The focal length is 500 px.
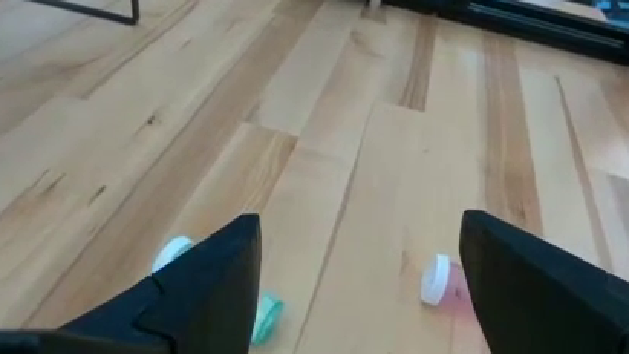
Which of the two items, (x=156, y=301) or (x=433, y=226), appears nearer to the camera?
(x=156, y=301)

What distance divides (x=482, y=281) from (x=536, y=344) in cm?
1.8

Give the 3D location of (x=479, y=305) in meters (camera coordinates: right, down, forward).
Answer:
(0.032, 0.025, 0.098)

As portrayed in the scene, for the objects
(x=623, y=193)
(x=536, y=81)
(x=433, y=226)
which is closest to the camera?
(x=433, y=226)

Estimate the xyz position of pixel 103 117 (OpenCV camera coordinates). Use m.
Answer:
(-0.147, -0.042, 0.344)

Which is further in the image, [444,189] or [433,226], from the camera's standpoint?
[444,189]

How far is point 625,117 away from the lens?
466 millimetres

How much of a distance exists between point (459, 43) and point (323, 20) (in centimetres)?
15.1

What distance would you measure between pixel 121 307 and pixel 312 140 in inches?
11.85

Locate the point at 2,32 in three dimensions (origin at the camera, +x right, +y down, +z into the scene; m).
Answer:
(-0.259, -0.119, 0.402)

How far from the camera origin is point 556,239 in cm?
32.6

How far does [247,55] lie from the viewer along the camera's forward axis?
0.439 metres

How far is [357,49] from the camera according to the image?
1.578 ft

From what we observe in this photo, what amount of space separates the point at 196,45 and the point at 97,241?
23.0cm

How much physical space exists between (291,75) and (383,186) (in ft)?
0.470

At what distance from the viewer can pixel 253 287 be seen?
0.096 meters

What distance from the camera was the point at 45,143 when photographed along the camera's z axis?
316 millimetres

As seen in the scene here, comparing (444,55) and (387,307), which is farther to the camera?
(444,55)

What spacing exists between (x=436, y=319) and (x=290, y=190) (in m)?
0.117

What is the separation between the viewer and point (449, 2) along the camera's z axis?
563 millimetres

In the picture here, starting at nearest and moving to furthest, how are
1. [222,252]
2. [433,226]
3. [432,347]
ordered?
[222,252], [432,347], [433,226]

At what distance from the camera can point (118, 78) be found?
1.250ft

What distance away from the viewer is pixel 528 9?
0.585 meters
